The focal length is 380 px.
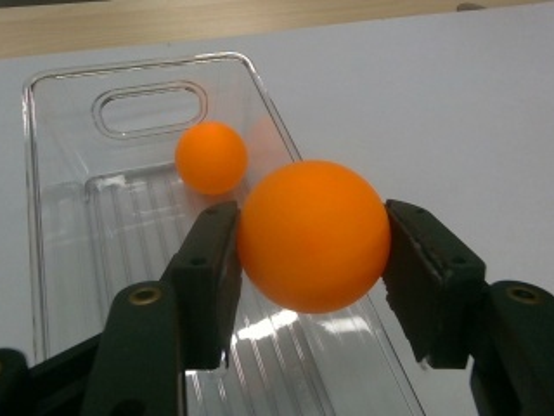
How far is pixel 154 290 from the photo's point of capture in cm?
7.1

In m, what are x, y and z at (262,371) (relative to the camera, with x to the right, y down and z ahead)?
(-0.007, 0.078, 0.179)

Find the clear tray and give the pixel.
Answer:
(59, 260)

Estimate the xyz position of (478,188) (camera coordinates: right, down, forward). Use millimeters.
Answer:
(140, -14, 260)

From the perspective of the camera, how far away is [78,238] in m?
0.200

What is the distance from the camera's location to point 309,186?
7.6 centimetres

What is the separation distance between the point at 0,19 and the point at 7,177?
0.191 meters

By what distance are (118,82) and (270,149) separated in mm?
105

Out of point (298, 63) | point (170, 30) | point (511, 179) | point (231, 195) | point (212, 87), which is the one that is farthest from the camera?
point (170, 30)

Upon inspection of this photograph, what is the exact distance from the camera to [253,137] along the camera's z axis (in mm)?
251

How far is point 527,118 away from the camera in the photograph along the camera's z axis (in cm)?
30.7

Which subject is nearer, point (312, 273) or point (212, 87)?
point (312, 273)

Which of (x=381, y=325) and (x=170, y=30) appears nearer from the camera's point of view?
(x=381, y=325)

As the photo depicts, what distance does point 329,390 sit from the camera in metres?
0.179

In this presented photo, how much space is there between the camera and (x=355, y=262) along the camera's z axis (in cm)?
7.6

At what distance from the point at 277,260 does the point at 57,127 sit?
6.33 inches

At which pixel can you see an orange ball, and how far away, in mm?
(312, 236), 73 mm

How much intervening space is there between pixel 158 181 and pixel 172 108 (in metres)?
0.061

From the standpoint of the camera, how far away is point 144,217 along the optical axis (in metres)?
0.212
